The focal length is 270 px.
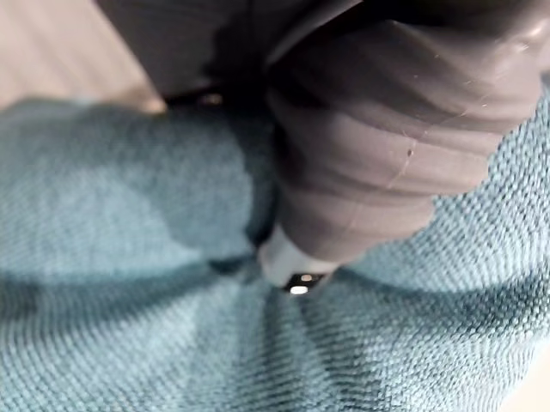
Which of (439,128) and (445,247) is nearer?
(439,128)

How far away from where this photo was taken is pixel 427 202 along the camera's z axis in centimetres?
6.8

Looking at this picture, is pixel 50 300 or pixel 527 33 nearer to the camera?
pixel 527 33

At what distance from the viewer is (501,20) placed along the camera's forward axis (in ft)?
0.15

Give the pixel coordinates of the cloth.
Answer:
(130, 342)

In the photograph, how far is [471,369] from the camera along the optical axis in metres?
0.08

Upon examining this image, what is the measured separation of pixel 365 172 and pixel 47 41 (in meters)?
0.17

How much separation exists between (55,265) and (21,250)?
0.01 m

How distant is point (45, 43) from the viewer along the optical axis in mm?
127

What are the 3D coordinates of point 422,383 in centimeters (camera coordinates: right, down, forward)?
(3.9, 4.5, 7.4)

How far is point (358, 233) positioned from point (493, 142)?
3.7cm

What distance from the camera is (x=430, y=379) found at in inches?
2.95

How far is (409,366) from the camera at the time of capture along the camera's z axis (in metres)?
0.07

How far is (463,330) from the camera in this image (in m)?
0.08

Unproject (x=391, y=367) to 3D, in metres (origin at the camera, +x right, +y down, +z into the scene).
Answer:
(0.031, 0.041, 0.075)

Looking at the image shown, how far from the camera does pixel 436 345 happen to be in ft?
0.25
